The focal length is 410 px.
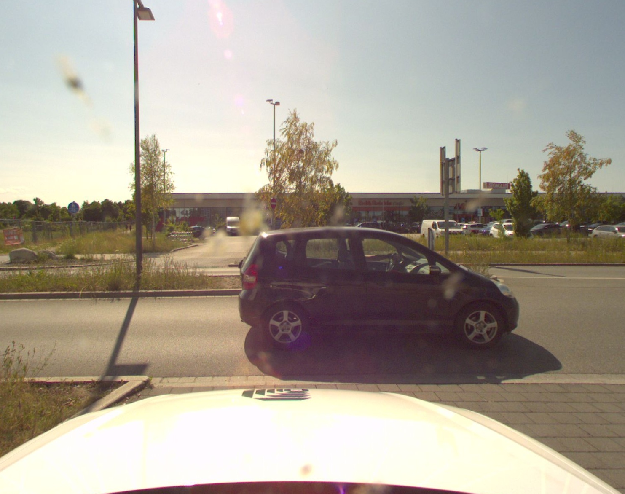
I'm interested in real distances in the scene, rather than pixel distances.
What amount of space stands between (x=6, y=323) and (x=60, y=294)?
2023mm

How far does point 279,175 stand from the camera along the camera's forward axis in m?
24.0

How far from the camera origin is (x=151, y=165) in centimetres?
2327

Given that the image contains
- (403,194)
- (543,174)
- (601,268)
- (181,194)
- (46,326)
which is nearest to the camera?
(46,326)

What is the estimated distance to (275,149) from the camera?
2420 centimetres

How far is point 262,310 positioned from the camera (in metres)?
5.31

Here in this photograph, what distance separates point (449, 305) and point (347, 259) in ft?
5.52

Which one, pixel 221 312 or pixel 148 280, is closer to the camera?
pixel 221 312

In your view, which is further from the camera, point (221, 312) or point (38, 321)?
point (38, 321)

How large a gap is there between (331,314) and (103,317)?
4.07 metres

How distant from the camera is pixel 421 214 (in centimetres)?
6658

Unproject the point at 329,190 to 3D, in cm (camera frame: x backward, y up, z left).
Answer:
(-2384, 322, -88)

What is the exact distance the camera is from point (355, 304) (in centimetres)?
527

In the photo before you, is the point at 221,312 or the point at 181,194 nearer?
the point at 221,312

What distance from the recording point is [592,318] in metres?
7.19

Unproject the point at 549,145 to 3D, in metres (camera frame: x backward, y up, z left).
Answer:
(-25.51, 5.95, -13.77)

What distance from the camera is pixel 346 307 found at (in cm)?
524

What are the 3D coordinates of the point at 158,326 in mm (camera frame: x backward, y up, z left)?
(-6132, -1203, 2403)

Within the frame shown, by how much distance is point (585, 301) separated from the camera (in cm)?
865

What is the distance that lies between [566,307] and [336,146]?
679 inches

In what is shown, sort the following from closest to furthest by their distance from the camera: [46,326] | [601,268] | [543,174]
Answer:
[46,326], [601,268], [543,174]

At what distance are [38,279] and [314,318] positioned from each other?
304 inches

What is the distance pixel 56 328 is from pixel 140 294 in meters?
2.46
